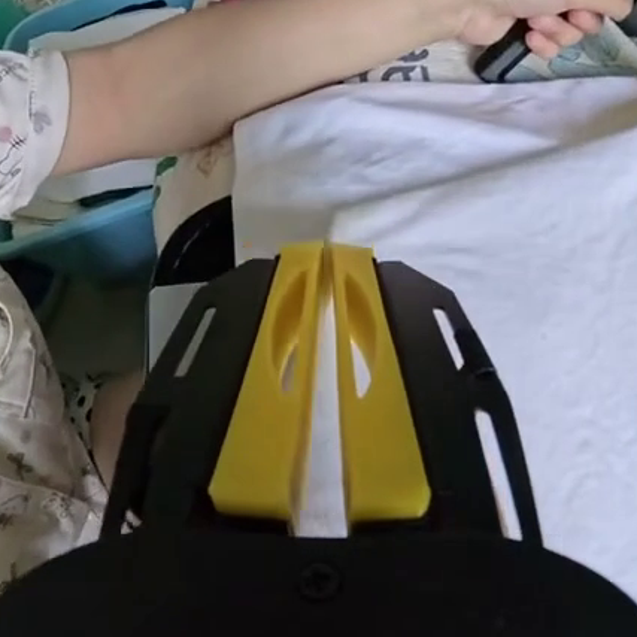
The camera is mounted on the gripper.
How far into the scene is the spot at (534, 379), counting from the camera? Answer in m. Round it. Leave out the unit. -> 0.16
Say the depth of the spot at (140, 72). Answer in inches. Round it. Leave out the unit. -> 8
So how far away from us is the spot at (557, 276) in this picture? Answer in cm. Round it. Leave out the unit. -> 17
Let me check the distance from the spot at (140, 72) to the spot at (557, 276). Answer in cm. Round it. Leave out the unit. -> 25
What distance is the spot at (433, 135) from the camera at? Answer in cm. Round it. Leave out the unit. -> 20
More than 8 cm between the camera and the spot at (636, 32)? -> Yep
